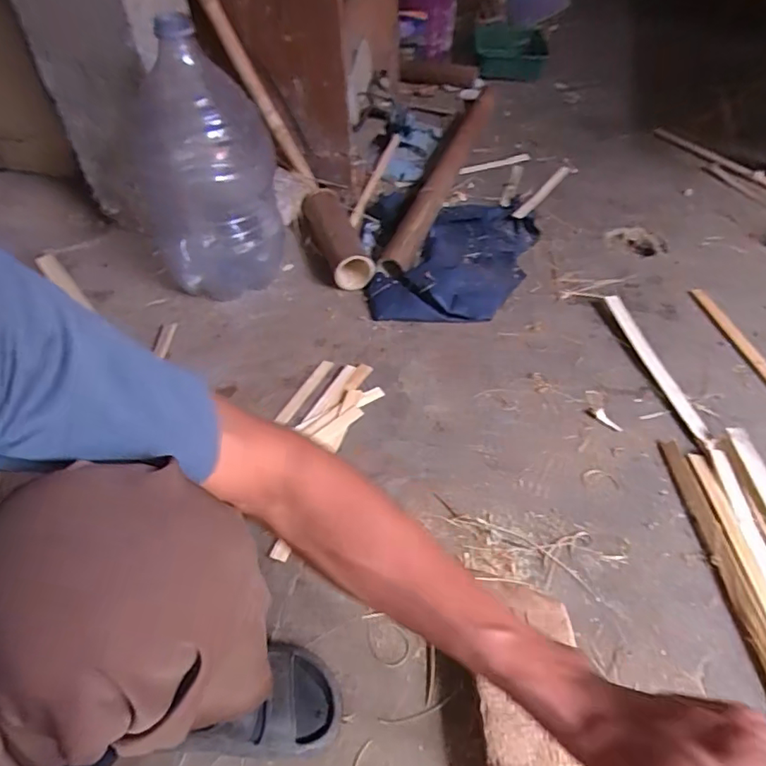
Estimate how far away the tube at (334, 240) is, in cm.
118.8
